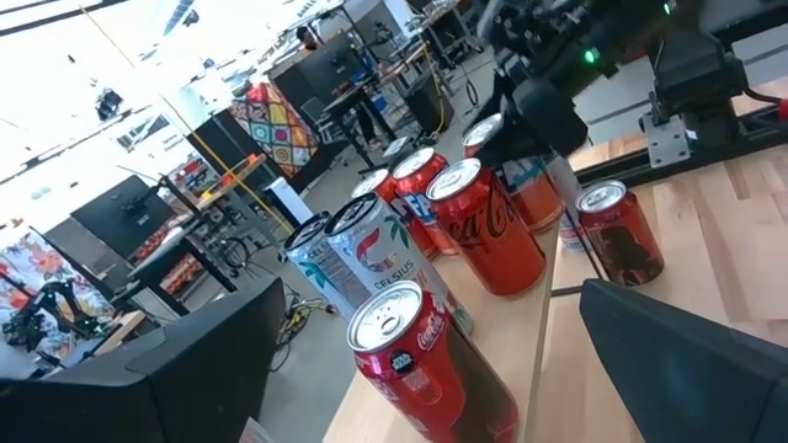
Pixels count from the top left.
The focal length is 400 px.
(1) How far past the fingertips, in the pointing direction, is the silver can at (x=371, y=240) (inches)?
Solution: 7.3 inches
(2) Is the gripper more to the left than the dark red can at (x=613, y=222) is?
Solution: yep
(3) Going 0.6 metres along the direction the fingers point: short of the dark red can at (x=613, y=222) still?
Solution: nope
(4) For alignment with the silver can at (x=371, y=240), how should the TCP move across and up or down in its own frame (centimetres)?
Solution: left 3.1 centimetres; down 6.0 centimetres
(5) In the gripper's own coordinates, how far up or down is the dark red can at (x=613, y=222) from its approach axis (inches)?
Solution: down 3.5 inches
